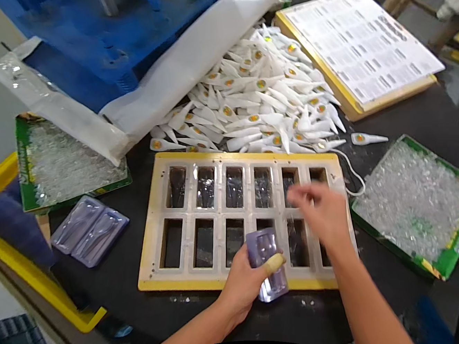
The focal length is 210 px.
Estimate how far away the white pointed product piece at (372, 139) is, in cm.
54.7
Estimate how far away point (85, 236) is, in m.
0.428
